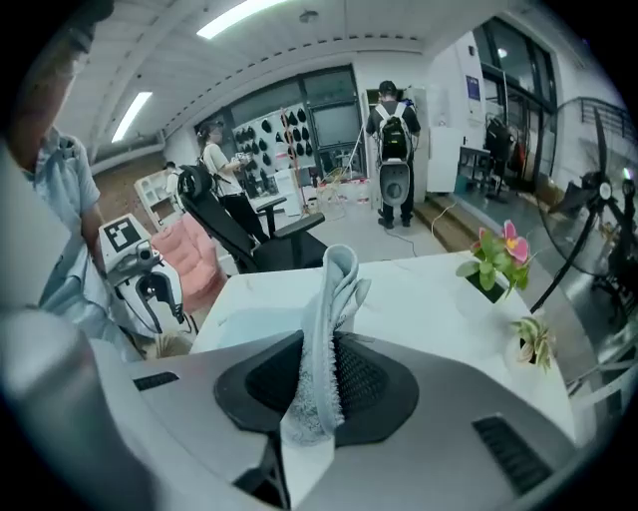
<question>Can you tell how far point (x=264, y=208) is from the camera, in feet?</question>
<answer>3.4</answer>
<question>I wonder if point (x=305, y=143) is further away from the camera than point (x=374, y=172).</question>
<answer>Yes</answer>
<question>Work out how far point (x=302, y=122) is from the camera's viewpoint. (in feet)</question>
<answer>7.3</answer>
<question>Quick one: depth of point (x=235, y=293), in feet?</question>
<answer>1.1</answer>
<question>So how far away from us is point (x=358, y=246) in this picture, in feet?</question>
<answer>5.6</answer>
